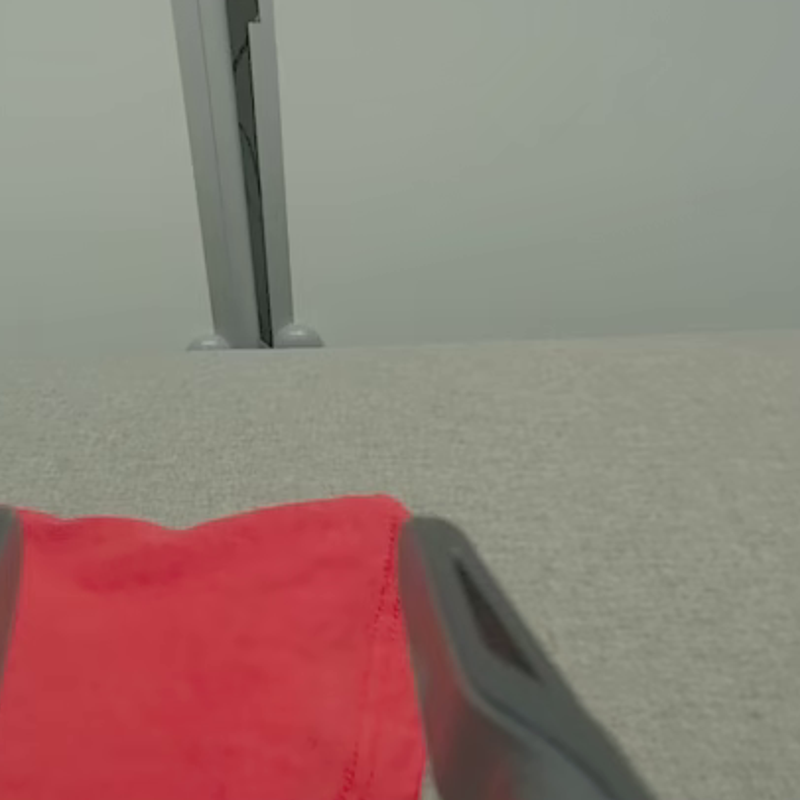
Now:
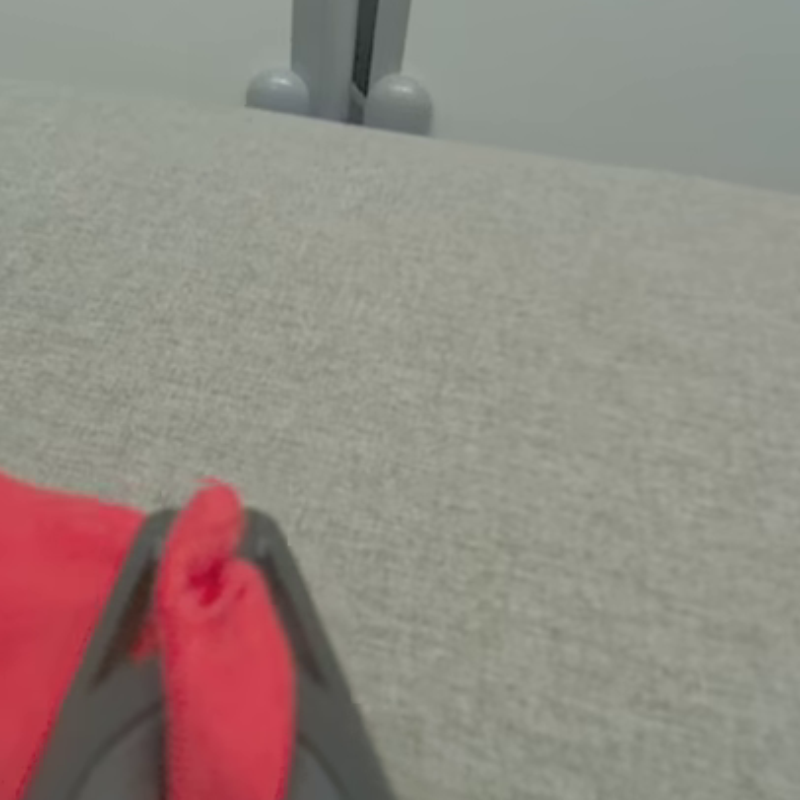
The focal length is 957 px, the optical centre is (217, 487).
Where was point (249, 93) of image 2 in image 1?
[186, 353]
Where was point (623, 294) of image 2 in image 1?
[455, 397]
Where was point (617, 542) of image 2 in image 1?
[471, 497]
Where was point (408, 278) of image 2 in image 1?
[336, 410]
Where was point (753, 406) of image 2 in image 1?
[531, 432]
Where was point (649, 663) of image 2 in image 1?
[495, 537]
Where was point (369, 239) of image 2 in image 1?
[308, 396]
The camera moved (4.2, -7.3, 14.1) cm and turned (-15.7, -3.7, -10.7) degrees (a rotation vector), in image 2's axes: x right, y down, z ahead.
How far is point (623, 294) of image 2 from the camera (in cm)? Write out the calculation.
In image 1: (455, 397)
Lens distortion: small
Corrected for the turn = (455, 397) rotated by (15.7, 3.7, 10.7) degrees = (578, 173)
Parallax in y = 173 − 294 = -121 px
Pixels from centre = 173 − 487 = -314 px
Depth = (focal length × move down − pixels from centre × move ahead) / parallax = (957 × (-7.3) − (-314) × 14.1) / (-121) = (-6986.1 − (-4427.4)) / (-121) = -2558.7 / (-121) = 21.1 cm
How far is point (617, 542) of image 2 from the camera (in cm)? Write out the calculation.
In image 1: (471, 497)
Lens distortion: small
Corrected for the turn = (471, 497) rotated by (15.7, 3.7, 10.7) degrees = (565, 284)
Parallax in y = 284 − 542 = -258 px
Pixels from centre = 284 − 487 = -203 px
Depth = (focal length × move down − pixels from centre × move ahead) / parallax = (957 × (-7.3) − (-203) × 14.1) / (-258) = (-6986.1 − (-2862.3)) / (-258) = -4123.8 / (-258) = 16.0 cm
